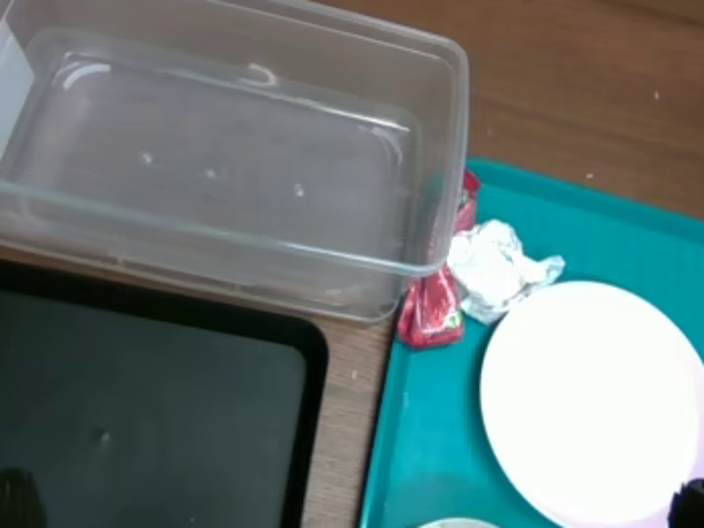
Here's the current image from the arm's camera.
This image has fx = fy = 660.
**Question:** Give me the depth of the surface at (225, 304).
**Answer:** 45.8 centimetres

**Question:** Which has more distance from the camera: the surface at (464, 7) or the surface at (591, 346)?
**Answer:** the surface at (464, 7)

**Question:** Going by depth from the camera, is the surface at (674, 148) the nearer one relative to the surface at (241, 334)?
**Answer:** no

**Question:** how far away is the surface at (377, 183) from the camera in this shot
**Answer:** 53.1 centimetres

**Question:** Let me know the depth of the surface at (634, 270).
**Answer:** 54.2 centimetres

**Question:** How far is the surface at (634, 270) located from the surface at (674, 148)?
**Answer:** 14.2 centimetres

